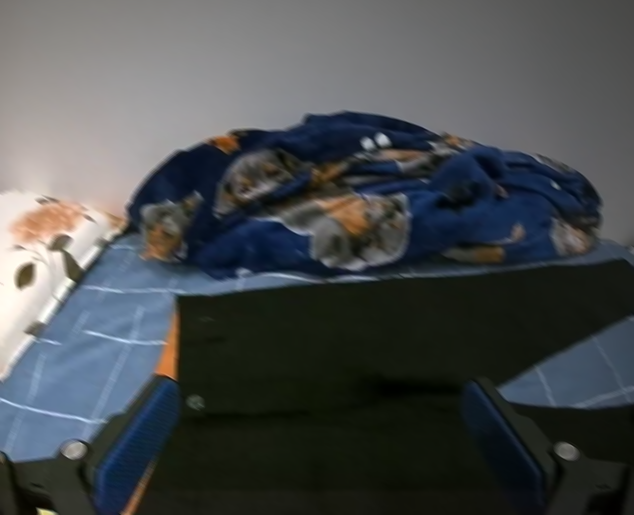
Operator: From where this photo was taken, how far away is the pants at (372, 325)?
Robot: roughly 36.1 cm
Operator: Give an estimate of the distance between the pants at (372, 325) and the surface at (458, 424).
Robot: roughly 14.6 cm
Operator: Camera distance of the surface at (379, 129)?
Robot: roughly 48.8 cm
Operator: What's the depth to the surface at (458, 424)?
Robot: roughly 25.4 cm
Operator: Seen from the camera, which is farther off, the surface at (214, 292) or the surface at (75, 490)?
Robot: the surface at (214, 292)
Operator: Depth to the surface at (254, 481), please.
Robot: roughly 21.0 cm
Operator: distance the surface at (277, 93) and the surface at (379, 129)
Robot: roughly 20.2 cm
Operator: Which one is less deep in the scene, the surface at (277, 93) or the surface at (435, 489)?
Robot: the surface at (435, 489)
